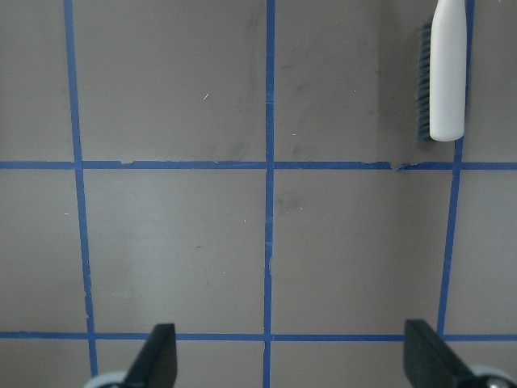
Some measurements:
Q: Operator question: how far should I jog the arm left/right and up/down to center on the brush handle? Tell me briefly.
A: Just 184 millimetres to the right and 162 millimetres up.
Q: What's the along-axis gap between the gripper tips and the brush handle? Tell me briefly.
A: 254 millimetres more.
